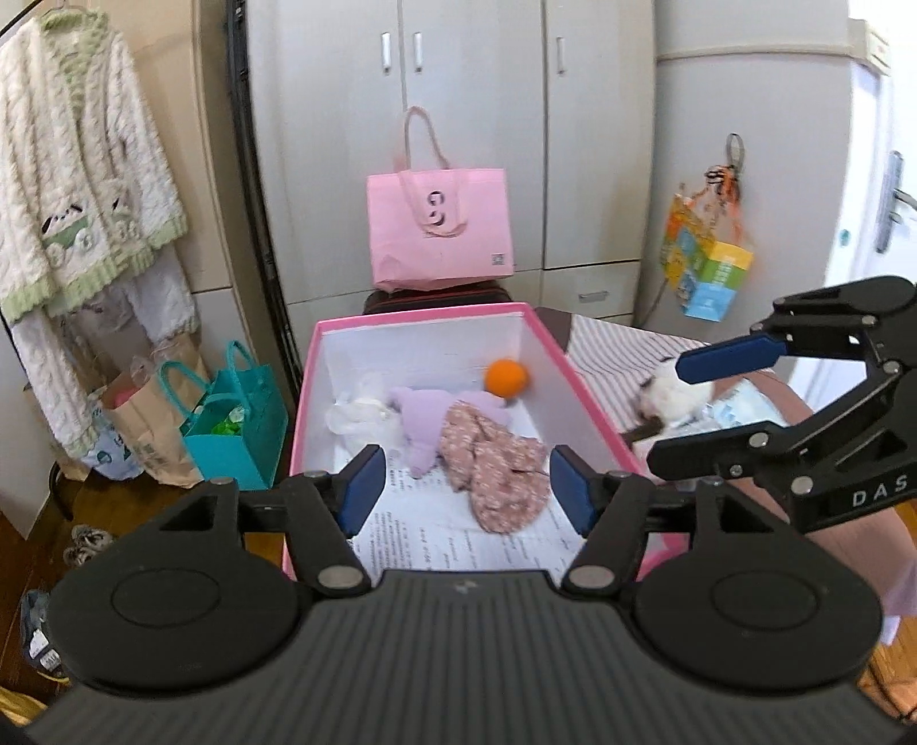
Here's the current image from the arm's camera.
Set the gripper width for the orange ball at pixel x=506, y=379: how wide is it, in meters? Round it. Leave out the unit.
0.05
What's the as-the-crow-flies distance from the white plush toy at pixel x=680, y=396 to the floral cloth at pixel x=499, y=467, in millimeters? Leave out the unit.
200
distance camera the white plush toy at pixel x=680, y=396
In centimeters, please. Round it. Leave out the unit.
38
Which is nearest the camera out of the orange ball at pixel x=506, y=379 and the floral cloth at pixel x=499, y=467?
floral cloth
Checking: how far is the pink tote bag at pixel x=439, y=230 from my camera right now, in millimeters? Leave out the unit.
917
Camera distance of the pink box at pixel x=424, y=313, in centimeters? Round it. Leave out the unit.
40
